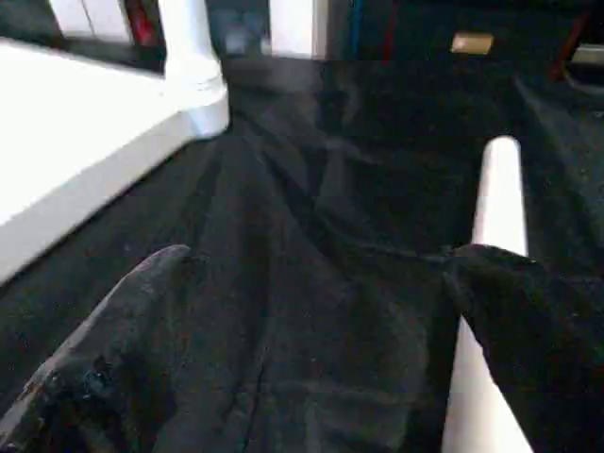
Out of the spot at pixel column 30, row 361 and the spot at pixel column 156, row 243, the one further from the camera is the spot at pixel column 156, row 243.
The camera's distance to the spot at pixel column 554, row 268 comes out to 23.5 cm.
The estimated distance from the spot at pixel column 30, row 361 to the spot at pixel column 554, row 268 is 30.4 cm.
